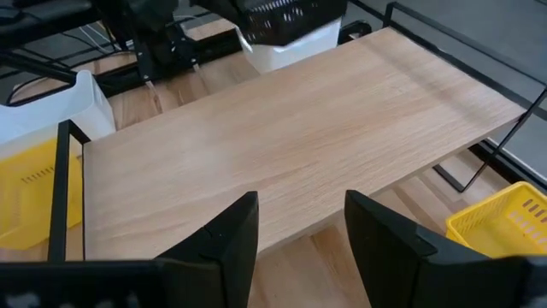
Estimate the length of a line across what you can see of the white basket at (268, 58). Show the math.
Real size ~ 19.7 cm
Edge pixels: (244, 51), (337, 42)
Size in pixels = sqrt((337 - 244)**2 + (51 - 42)**2) = 93 px
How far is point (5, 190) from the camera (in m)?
0.427
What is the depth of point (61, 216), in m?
0.210
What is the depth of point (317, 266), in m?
0.339
